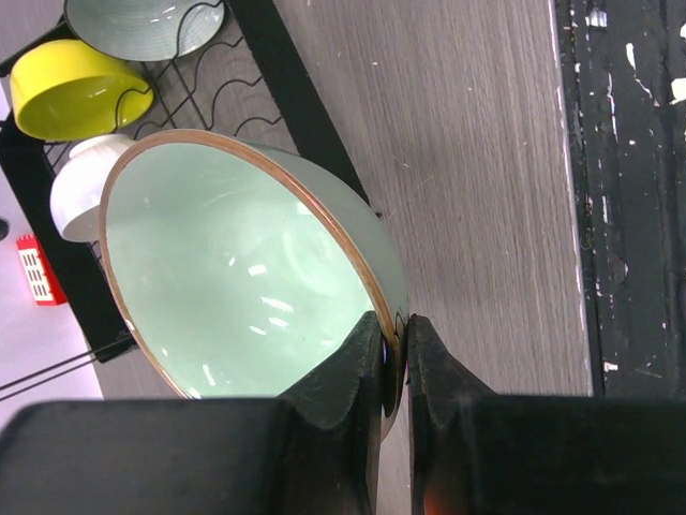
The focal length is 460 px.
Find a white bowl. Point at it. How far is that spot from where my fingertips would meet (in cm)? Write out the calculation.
Where the fingertips would meet: pixel (393, 316), depth ≈ 14.9 cm
White bowl: pixel (80, 199), depth ≈ 36.6 cm
Ahead = object depth − fingertip depth = 36.6 − 14.9 = 21.7 cm
Right of the fingertips ≈ -25.3 cm
Down from the fingertips ≈ -6.7 cm
Distance = √(ahead² + right² + down²) = √(21.7² + (-25.3)² + (-6.7)²) = 34.0 cm
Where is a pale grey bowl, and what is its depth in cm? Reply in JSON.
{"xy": [145, 21], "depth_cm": 38.6}
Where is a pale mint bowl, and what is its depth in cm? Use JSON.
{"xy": [236, 279], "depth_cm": 19.1}
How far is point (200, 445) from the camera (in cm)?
3.2
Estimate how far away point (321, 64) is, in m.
0.365
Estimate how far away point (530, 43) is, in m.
0.288
